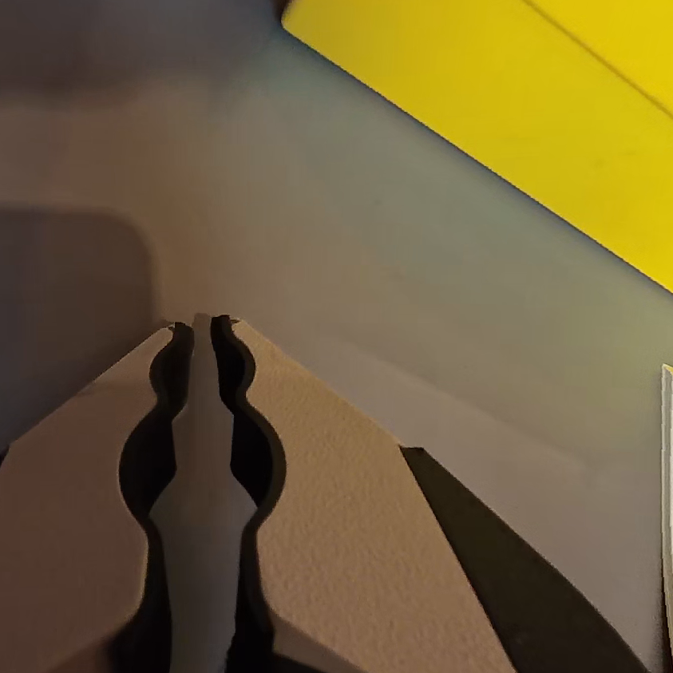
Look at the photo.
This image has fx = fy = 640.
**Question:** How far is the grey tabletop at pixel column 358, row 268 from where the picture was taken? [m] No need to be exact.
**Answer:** The grey tabletop at pixel column 358, row 268 sits about 0.19 m away.

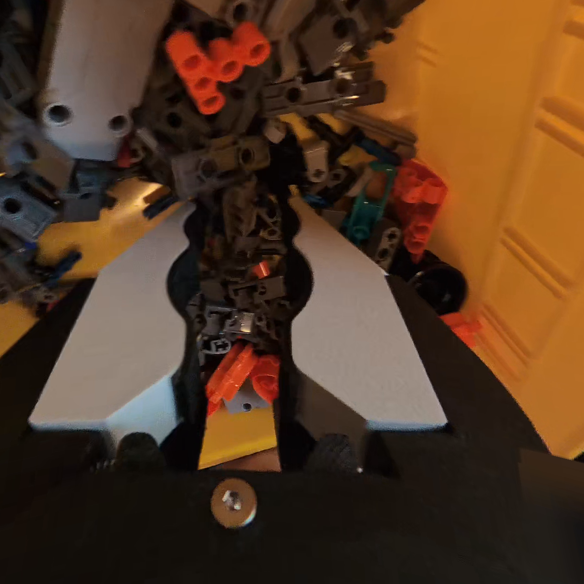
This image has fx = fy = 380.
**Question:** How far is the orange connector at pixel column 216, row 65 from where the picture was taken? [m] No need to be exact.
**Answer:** The orange connector at pixel column 216, row 65 sits about 0.09 m away.

